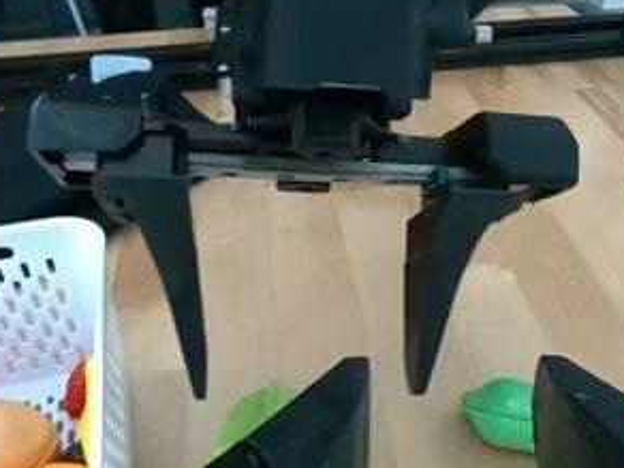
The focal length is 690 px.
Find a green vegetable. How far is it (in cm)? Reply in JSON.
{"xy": [496, 407], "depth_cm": 30.4}
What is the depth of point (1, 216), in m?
0.43
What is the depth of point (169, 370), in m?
0.35
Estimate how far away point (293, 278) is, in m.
0.41
